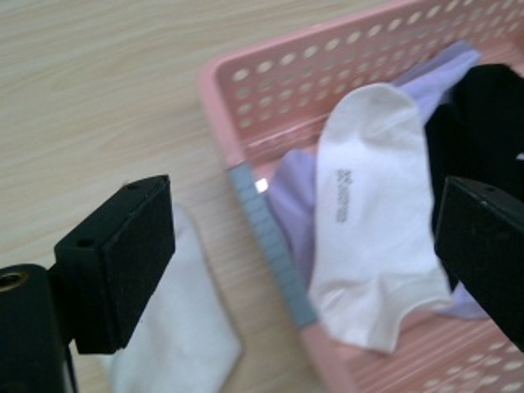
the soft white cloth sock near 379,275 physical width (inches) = 3.1
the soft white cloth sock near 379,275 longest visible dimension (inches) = 6.6
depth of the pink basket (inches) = 8.9
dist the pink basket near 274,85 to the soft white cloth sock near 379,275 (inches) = 5.4
